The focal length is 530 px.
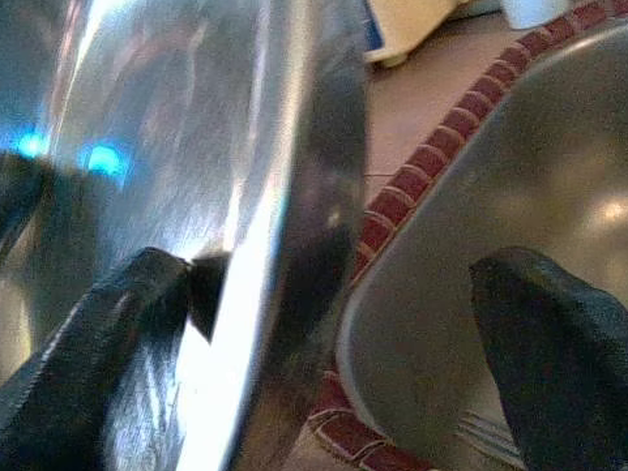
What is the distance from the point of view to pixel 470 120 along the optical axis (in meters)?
0.30

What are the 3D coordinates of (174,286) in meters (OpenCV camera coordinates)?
(-0.023, 0.008, 0.083)

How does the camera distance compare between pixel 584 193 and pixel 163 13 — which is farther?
pixel 584 193

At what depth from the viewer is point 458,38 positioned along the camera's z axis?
0.39 metres

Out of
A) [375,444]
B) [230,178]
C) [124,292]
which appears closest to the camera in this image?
[124,292]

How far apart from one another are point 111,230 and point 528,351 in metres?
0.11

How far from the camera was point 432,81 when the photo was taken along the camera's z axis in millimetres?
352

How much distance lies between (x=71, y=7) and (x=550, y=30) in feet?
0.97

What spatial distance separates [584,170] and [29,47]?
33.3 centimetres

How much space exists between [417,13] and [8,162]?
0.28m

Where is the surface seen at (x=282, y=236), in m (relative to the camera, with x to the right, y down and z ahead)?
(-0.004, 0.000, 0.062)

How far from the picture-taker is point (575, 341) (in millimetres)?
70

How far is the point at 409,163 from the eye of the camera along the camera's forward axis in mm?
282

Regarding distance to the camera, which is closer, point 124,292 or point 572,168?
point 124,292

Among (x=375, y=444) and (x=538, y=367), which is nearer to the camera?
(x=538, y=367)

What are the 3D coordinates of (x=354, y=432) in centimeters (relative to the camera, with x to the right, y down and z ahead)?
(1.2, 6.2, 16.8)

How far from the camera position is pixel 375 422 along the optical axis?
7.24 inches

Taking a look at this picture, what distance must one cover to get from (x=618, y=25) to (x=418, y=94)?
0.12 metres

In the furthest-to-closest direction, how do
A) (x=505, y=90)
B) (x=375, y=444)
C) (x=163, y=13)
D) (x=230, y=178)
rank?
(x=505, y=90) → (x=375, y=444) → (x=163, y=13) → (x=230, y=178)

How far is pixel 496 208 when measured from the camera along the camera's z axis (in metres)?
0.32

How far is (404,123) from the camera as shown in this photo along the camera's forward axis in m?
0.32

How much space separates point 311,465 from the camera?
162 mm

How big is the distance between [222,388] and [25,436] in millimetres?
22
